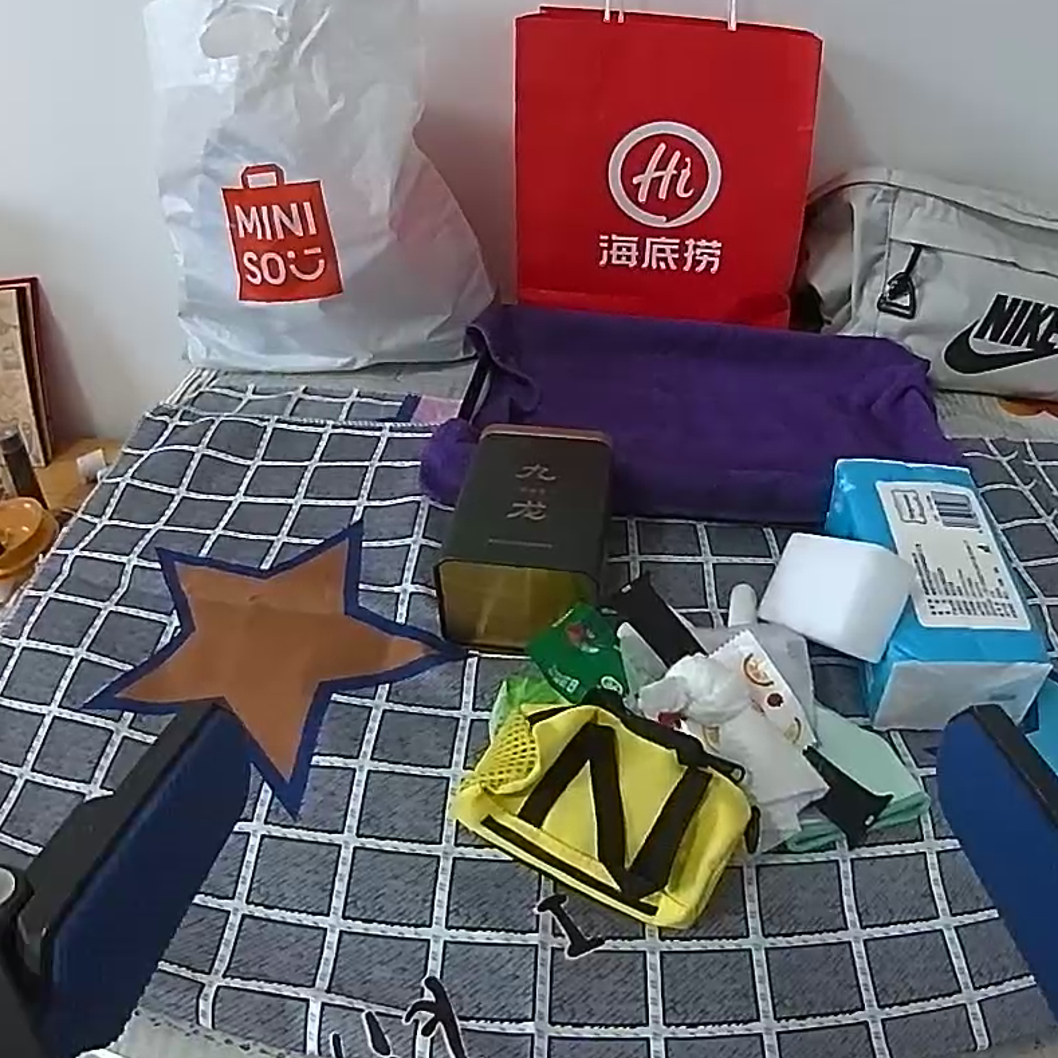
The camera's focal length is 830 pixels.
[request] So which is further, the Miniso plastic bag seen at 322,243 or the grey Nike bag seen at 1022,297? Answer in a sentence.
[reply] My answer is the grey Nike bag.
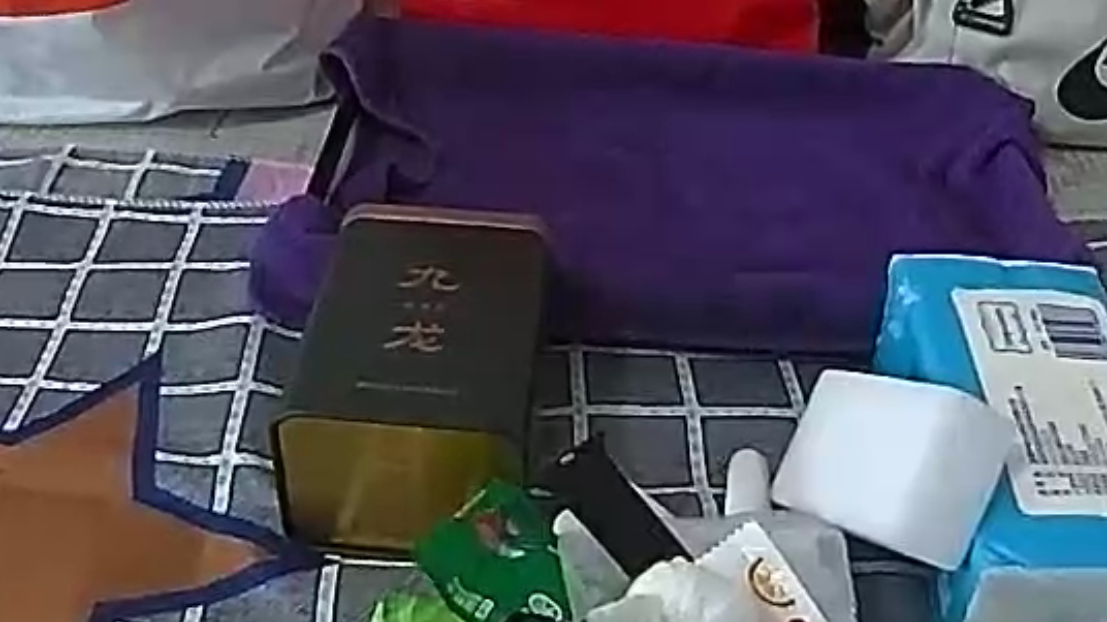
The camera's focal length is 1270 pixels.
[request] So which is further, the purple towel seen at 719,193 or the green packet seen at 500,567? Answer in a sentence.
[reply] My answer is the purple towel.
